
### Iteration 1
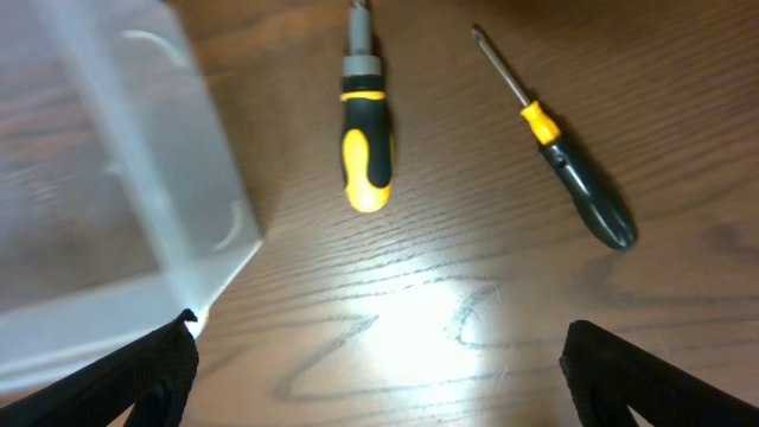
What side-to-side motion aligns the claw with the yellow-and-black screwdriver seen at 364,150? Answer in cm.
left by 0.7 centimetres

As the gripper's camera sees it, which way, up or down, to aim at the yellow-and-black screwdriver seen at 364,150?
up

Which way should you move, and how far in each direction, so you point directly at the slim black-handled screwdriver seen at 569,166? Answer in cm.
right by 10.4 centimetres and up by 0.8 centimetres


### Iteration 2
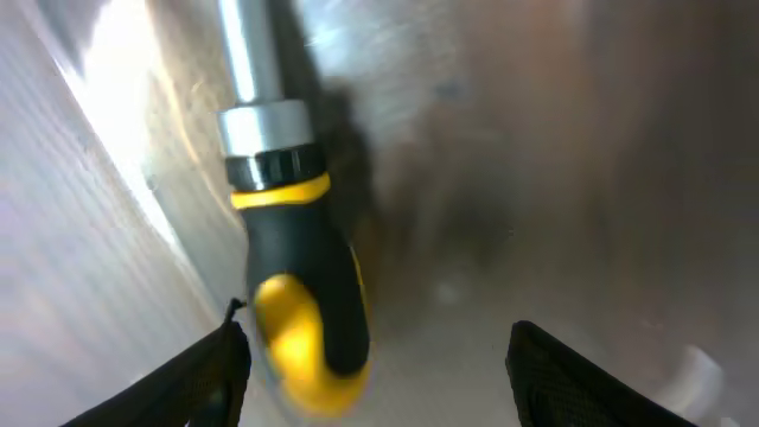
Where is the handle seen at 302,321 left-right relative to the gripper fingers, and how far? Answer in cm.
left by 1.7 centimetres

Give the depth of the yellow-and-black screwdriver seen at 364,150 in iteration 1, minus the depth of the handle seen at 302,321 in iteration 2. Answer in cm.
11.3 centimetres


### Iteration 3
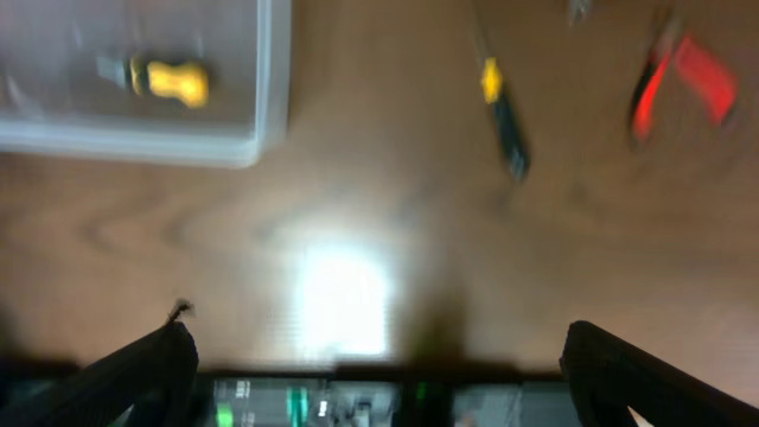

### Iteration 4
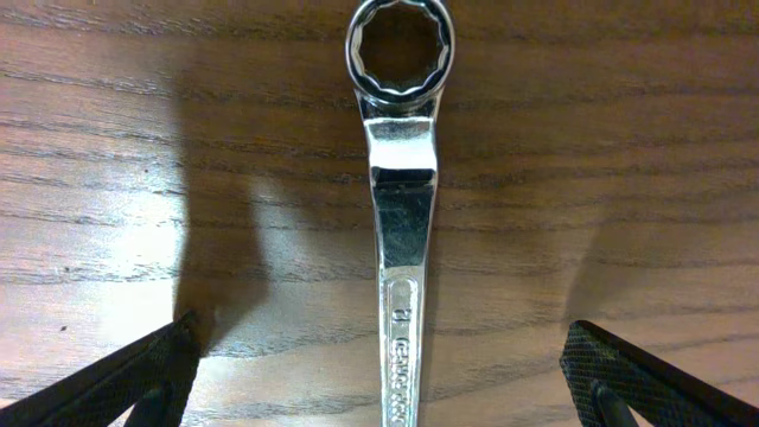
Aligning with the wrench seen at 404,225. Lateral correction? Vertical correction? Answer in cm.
right by 0.6 centimetres and up by 3.5 centimetres


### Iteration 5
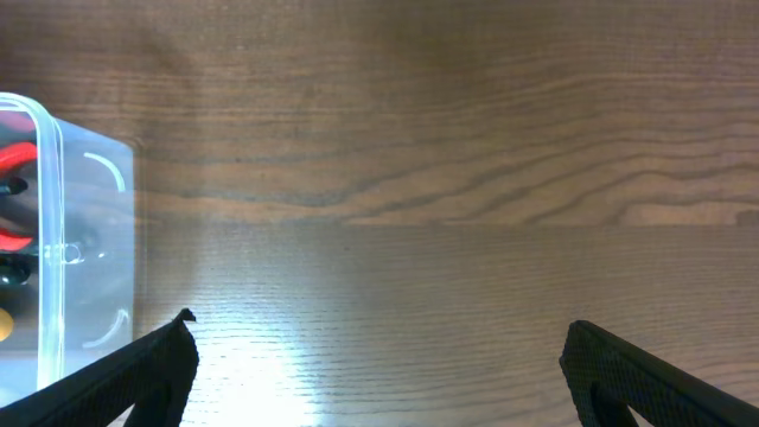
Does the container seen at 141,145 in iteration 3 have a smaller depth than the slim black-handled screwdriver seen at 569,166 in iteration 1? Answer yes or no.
no


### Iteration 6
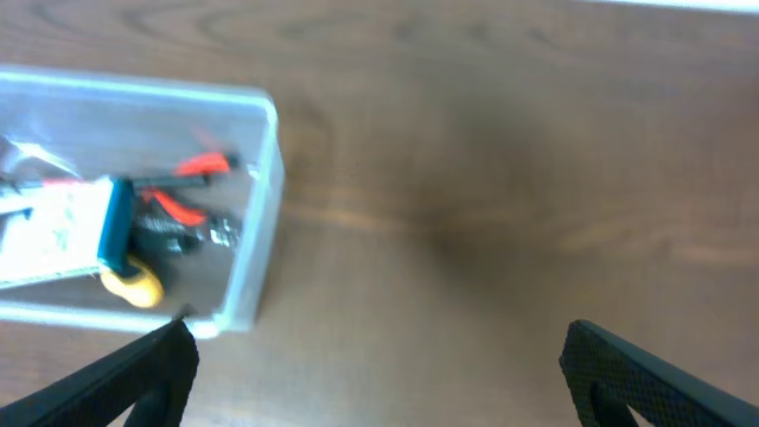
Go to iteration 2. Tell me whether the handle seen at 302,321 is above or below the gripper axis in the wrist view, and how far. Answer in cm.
up by 0.9 centimetres

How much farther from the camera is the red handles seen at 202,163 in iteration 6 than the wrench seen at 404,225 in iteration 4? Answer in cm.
29.1 centimetres

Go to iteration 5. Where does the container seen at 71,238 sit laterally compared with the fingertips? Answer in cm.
left by 17.1 centimetres

